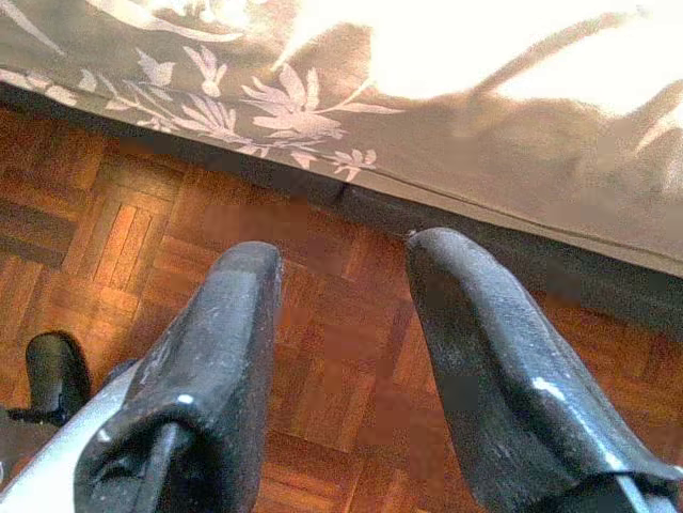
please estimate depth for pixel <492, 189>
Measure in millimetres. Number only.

377

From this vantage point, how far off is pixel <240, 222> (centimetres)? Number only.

67.8

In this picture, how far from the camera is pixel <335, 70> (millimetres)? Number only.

295

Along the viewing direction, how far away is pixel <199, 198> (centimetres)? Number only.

67.5

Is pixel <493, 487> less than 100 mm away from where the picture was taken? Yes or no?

yes

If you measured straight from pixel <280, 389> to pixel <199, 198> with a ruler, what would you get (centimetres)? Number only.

32.9

